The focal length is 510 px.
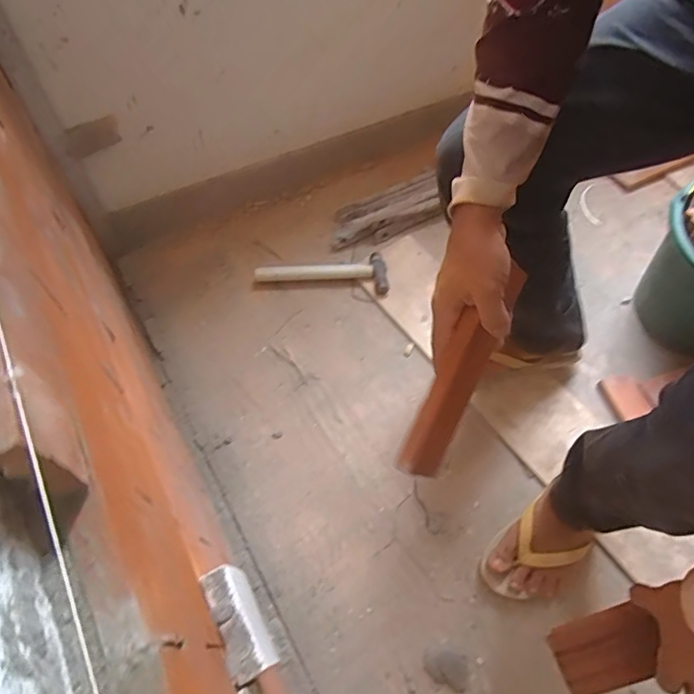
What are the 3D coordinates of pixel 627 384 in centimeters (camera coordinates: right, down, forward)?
(48.7, 6.5, 89.4)

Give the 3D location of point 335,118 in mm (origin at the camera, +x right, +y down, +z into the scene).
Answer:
(-24, -469, 1055)

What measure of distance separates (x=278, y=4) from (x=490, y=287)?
2.076ft

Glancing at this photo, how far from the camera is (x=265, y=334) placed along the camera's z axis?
3.110ft

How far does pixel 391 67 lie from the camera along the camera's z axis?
102.6 cm

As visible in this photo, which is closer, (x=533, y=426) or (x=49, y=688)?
(x=49, y=688)

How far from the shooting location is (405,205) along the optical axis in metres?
1.057

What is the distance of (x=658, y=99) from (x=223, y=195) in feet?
2.533

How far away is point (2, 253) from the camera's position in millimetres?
276

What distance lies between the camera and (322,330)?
3.154 feet

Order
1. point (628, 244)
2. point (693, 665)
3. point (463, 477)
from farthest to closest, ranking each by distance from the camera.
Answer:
1. point (628, 244)
2. point (463, 477)
3. point (693, 665)

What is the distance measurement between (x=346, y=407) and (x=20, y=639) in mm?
699

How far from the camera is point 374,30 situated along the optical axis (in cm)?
94.9

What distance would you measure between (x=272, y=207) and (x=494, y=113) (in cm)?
72.5

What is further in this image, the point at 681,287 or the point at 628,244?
the point at 628,244

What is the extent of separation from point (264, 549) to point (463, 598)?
295 mm

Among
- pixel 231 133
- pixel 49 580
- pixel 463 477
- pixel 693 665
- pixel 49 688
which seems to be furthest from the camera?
pixel 231 133

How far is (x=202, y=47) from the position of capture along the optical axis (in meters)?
0.803

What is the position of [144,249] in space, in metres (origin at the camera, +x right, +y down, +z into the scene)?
(-0.381, -0.184, 0.969)

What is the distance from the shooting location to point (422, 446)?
1.642 feet

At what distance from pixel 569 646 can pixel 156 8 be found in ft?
3.228

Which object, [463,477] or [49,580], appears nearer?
[49,580]

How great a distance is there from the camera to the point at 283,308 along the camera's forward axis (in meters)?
0.981
